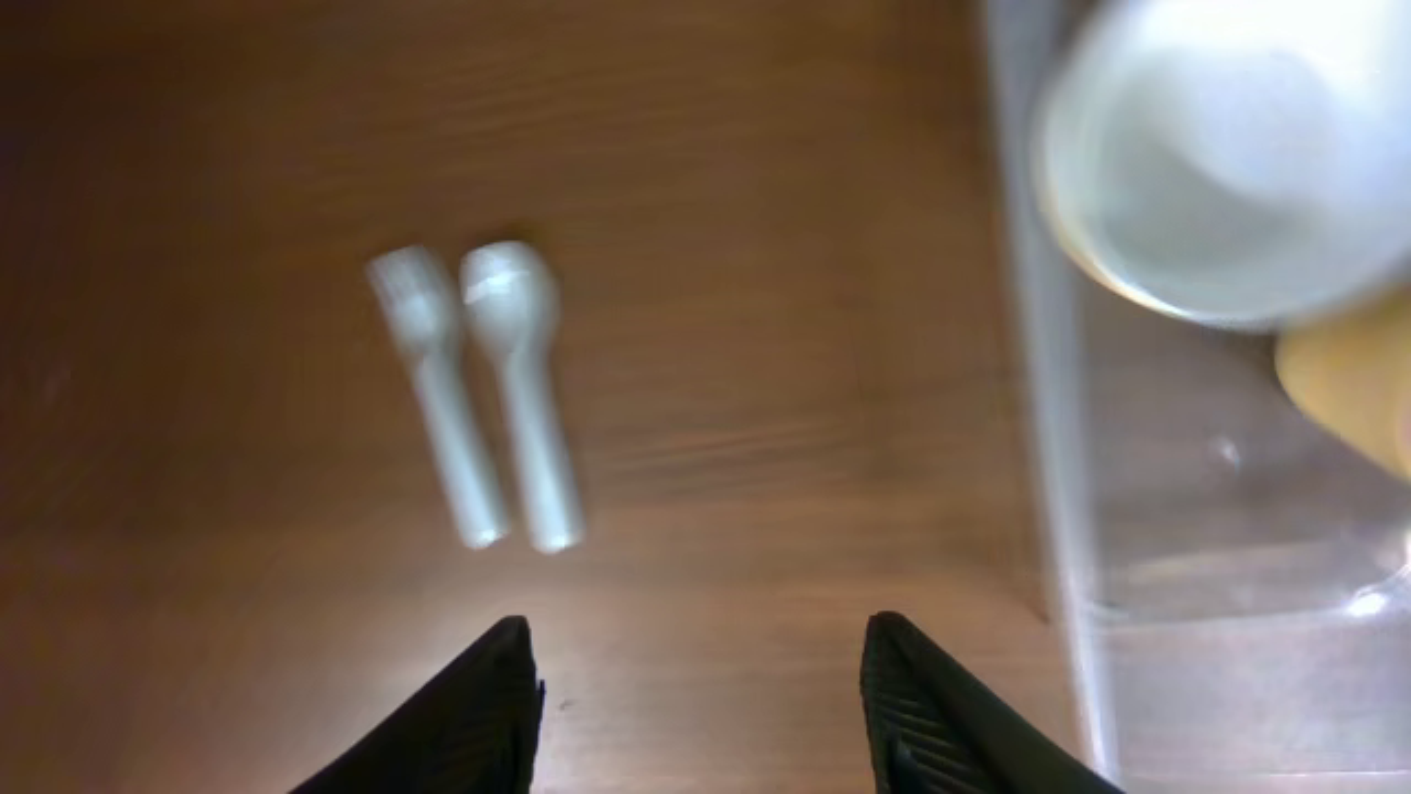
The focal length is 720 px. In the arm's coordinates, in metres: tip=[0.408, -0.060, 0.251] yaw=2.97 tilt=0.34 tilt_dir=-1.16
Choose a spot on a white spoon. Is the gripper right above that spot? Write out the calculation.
White spoon: pixel (512, 296)
Going straight down, the gripper lands at: (810, 382)
Error right in the picture: about -0.148 m
Error up in the picture: about 0.038 m
Picture right, in the arm's axes = (cos(yaw), sin(yaw)) = (cos(2.97), sin(2.97)) = (-0.985, 0.171)
Picture up, in the arm's axes = (-sin(yaw), cos(yaw)) = (-0.171, -0.985)
Move = error right * picture right + error up * picture up = -0.148 * (-0.985, 0.171) + 0.038 * (-0.171, -0.985) = (0.139, -0.063) m
New position = tip + move = (0.408, -0.060) + (0.139, -0.063) = (0.547, -0.123) m
Length of the move = sqrt(0.139^2 + (-0.063)^2) = 0.153 m
Lined up (within 0.02 m)? 0.153 >= 0.02, so no
